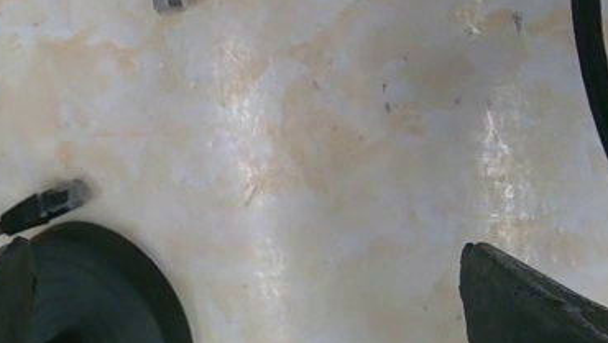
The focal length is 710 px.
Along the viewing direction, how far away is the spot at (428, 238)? 261 millimeters.
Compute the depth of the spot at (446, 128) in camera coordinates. 247 millimeters.
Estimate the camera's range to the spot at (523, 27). 228 millimeters.
